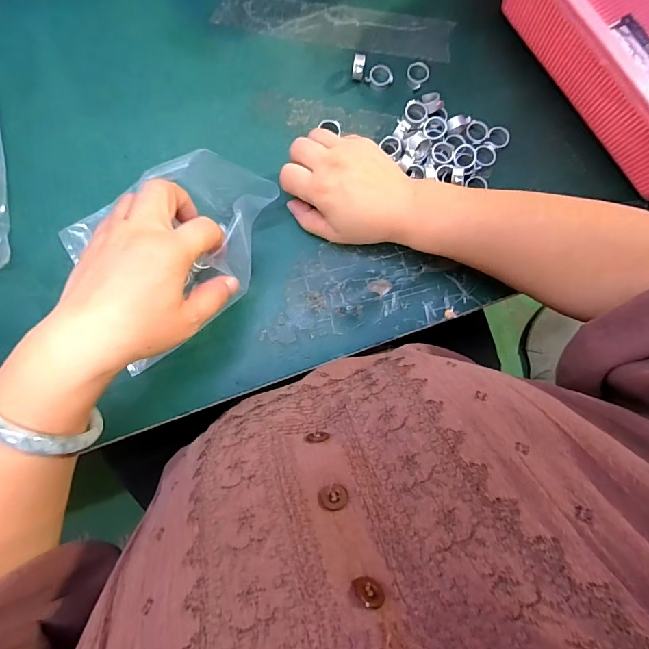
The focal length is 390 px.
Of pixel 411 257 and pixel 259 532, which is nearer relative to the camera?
pixel 259 532

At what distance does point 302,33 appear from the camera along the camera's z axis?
38.0cm

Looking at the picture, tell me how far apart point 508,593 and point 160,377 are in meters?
0.297

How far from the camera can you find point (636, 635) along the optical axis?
12.9 cm

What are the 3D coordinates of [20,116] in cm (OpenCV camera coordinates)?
(-28.2, -19.3, 36.3)

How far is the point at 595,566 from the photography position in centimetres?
14.6

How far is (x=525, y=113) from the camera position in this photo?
1.214 feet

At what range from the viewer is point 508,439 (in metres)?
0.191

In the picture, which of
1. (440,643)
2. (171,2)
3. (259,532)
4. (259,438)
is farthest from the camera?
(171,2)

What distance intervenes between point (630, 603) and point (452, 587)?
5.9 cm

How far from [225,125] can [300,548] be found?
36.0cm

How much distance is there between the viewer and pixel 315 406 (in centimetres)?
25.2

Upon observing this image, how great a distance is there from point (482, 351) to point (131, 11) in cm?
56.7

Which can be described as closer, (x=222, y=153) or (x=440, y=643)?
(x=440, y=643)

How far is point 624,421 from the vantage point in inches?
7.76

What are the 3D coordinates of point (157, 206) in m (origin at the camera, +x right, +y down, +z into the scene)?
(-0.107, -0.076, 0.251)

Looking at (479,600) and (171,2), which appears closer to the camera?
(479,600)

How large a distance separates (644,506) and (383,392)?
0.124m

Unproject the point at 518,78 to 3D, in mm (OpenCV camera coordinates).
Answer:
(186, -235, 375)

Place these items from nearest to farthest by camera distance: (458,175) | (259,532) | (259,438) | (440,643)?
(440,643) → (259,532) → (259,438) → (458,175)

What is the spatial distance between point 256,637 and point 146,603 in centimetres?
5.8

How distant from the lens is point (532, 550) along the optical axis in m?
0.155

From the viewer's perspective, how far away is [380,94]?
378mm
